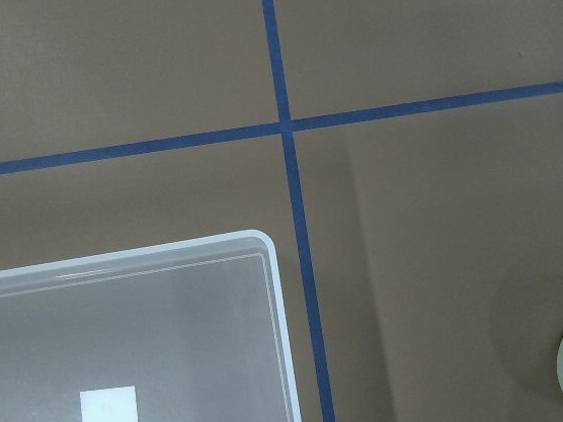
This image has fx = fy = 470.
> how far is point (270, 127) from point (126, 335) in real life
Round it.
8 in
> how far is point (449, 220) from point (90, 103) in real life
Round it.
12 in
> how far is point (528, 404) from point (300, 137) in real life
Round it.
11 in
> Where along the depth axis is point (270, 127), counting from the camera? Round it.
15 in
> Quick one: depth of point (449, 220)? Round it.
15 in
